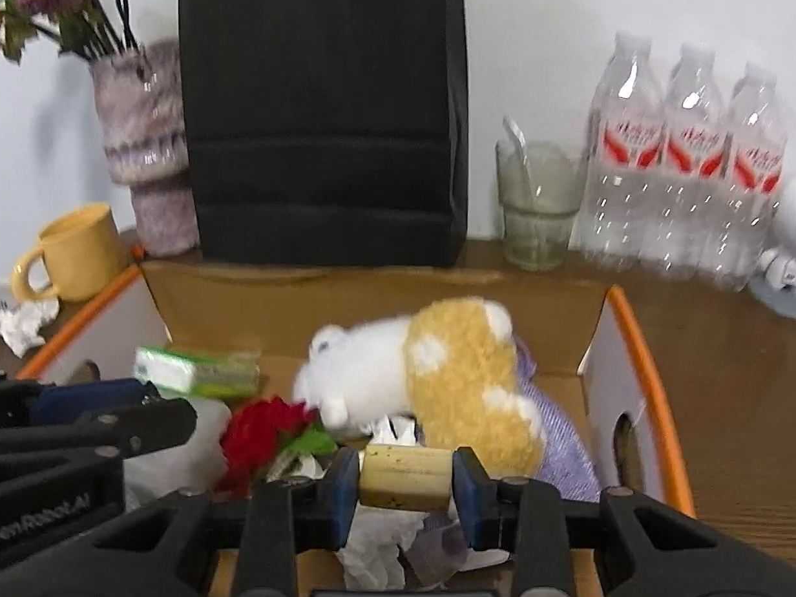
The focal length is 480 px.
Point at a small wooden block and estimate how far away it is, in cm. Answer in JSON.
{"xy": [398, 476], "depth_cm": 13.2}
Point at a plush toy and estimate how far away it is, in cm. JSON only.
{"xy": [442, 365], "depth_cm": 22.1}
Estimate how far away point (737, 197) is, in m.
0.342
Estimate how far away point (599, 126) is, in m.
0.356
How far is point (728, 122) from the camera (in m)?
0.317
